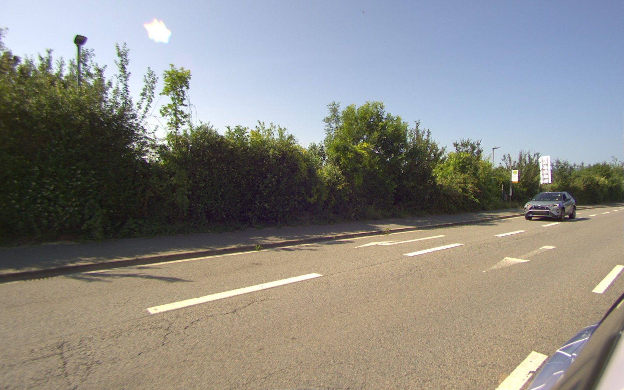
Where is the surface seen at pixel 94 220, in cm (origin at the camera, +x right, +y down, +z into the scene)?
(-541, 71, 817)

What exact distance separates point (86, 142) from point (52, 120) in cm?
84

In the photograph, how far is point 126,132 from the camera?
903cm

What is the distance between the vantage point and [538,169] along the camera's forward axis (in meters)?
33.9

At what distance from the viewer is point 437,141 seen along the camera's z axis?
2094cm

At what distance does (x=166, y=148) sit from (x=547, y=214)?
2016 cm

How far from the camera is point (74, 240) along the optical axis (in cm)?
819

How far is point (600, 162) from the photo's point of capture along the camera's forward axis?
2196 inches

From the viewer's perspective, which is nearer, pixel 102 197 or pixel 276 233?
pixel 102 197

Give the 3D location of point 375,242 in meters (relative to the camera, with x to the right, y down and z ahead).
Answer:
(2.11, 1.52, 10.00)

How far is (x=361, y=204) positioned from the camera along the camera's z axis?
1594 centimetres

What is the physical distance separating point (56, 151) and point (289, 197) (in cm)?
715

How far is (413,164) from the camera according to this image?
61.4 feet

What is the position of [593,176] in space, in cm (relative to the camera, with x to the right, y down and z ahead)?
(3939, -191, 4442)

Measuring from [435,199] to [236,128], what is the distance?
14.1 meters

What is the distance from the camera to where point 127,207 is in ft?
30.0

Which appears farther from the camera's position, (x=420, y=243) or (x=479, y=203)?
(x=479, y=203)

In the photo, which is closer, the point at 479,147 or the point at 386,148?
the point at 386,148

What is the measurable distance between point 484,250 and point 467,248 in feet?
1.61

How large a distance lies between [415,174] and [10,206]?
1739 centimetres

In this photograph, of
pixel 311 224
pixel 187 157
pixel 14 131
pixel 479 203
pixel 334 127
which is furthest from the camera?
pixel 479 203

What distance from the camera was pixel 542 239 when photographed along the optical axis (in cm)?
1069

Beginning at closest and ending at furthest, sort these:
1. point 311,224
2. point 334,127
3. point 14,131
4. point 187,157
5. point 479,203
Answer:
1. point 14,131
2. point 187,157
3. point 311,224
4. point 334,127
5. point 479,203
